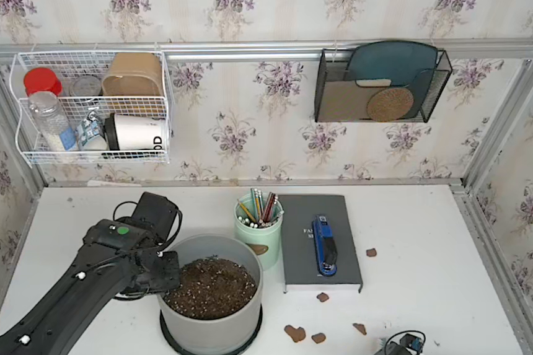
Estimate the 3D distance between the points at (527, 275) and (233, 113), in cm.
79.8
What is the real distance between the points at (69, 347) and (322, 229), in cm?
66.3
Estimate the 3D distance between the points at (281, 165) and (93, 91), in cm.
52.5
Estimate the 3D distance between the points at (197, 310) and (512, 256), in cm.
80.0
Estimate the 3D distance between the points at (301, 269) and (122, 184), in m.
0.56
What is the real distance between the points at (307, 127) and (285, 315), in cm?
48.2
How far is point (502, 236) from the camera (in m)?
1.16
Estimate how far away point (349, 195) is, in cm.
121.3
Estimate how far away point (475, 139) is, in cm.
118.5
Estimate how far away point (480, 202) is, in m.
1.25
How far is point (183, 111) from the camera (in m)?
1.11
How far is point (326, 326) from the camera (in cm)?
96.3
